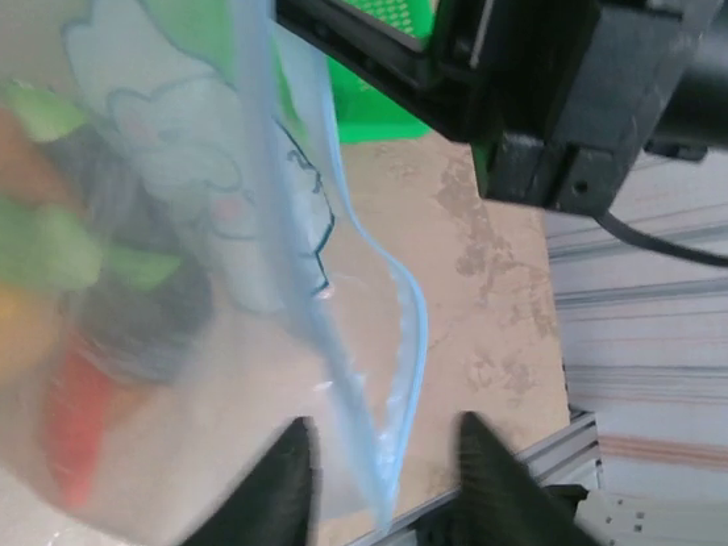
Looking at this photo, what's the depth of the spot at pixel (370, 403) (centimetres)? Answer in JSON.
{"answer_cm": 47.1}
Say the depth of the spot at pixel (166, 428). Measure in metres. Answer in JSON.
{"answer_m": 0.329}
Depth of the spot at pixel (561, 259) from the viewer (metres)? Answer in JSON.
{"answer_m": 0.809}
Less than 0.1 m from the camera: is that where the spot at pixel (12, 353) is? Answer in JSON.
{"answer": false}
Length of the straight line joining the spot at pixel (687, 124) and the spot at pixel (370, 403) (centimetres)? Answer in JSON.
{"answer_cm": 38.9}
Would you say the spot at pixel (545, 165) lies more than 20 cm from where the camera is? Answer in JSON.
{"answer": false}
